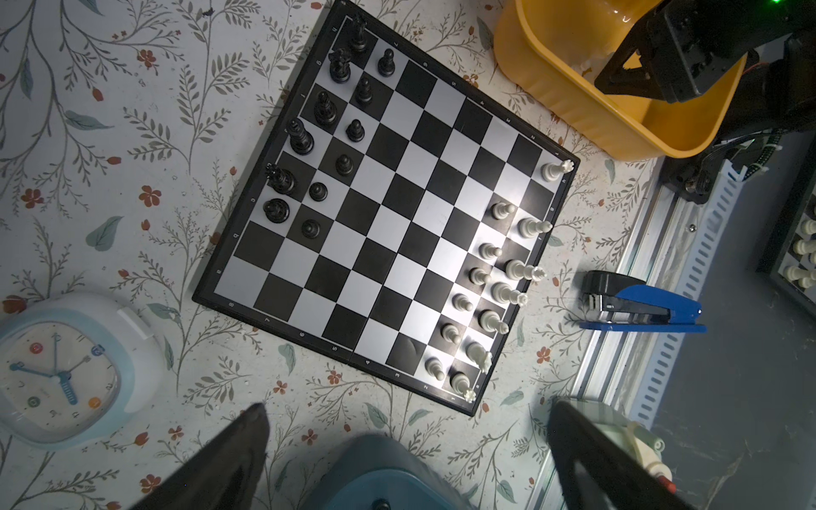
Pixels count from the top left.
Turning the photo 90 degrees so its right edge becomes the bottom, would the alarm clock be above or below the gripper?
above
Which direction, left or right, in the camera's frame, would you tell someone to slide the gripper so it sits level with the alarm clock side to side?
left
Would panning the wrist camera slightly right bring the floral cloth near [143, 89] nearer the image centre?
no
